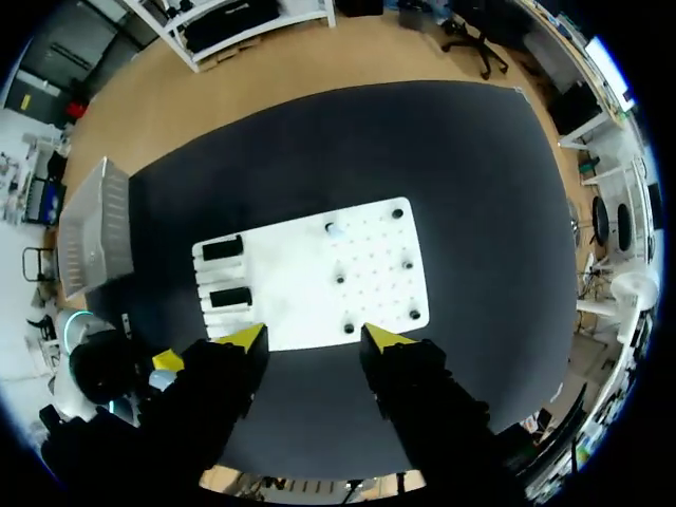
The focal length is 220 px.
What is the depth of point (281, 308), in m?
0.265
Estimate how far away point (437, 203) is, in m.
0.254
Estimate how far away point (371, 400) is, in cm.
25.2
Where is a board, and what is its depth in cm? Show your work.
Location: (318, 277)
Edge pixels: (299, 219), (324, 346)
Span in pixels = √((324 − 299)² + (346 − 219)²) = 129 px
Physical span ≈ 16.0 cm
Distance from the camera = focal length × physical span / span in pixels = 220 × 16.0 / 129 = 27.3 cm
